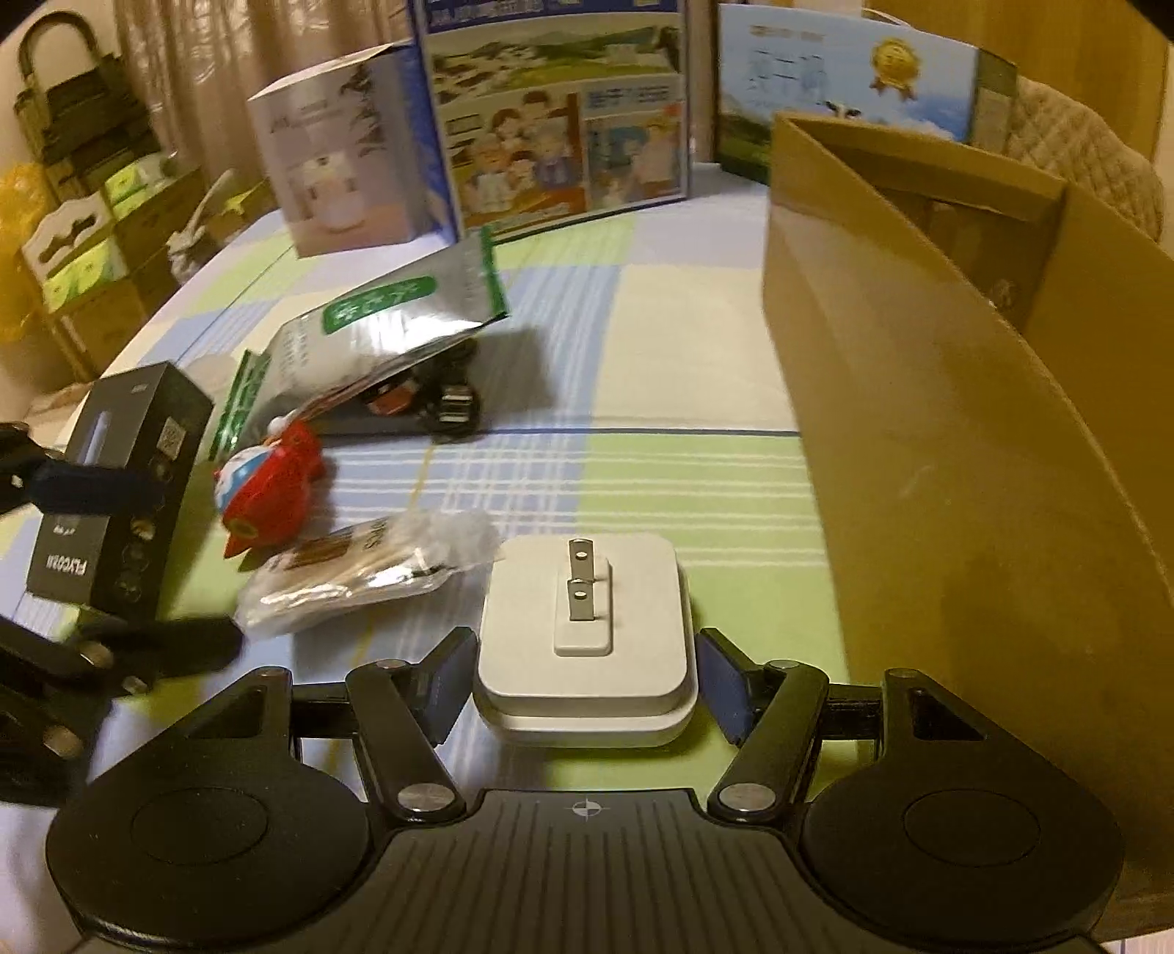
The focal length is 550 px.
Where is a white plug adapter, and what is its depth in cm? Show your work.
Pixel: (588, 660)
Edges: (585, 539), (585, 746)
Size in pixels = 746 − 539 = 207 px
Real size ≈ 5.1 cm
Distance from the camera = focal length × real size ÷ size in pixels = 550 × 5.1 ÷ 207 = 13.6 cm
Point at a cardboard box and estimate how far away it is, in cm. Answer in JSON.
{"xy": [992, 472], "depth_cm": 8.2}
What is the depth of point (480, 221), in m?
0.380
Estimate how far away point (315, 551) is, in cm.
18.2
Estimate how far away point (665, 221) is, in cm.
40.9
